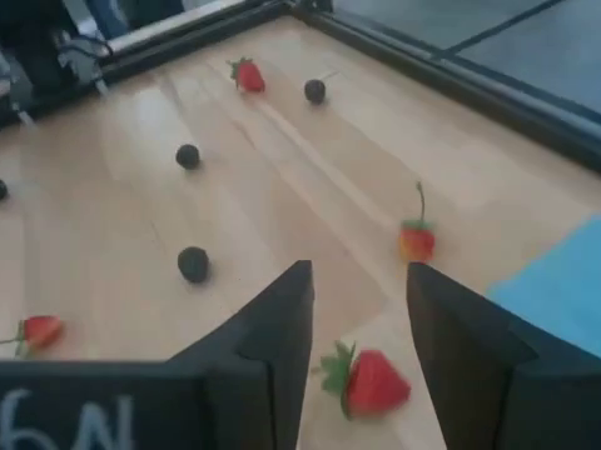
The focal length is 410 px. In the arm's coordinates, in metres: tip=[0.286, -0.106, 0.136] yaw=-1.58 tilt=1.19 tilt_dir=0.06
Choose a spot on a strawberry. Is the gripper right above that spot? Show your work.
Strawberry: pixel (367, 378)
Spot straight below the gripper: below the image
Gap right in the image: about -0.006 m
Gap up in the image: about 0.031 m
Image right, in the arm's axes = (cos(yaw), sin(yaw)) = (cos(-1.58), sin(-1.58)) = (-0.009, -1.000)
Image up, in the arm's axes = (-sin(yaw), cos(yaw)) = (1.000, -0.009)
Move = gap right * image right + gap up * image up = -0.006 * (-0.009, -1.000) + 0.031 * (1.000, -0.009) = (0.031, 0.006) m
Target = tip + move = (0.286, -0.106) + (0.031, 0.006) = (0.317, -0.100) m
Length of the move = sqrt(0.031^2 + 0.006^2) = 0.032 m
Lined up (within 0.02 m)? 0.032 >= 0.02, so no
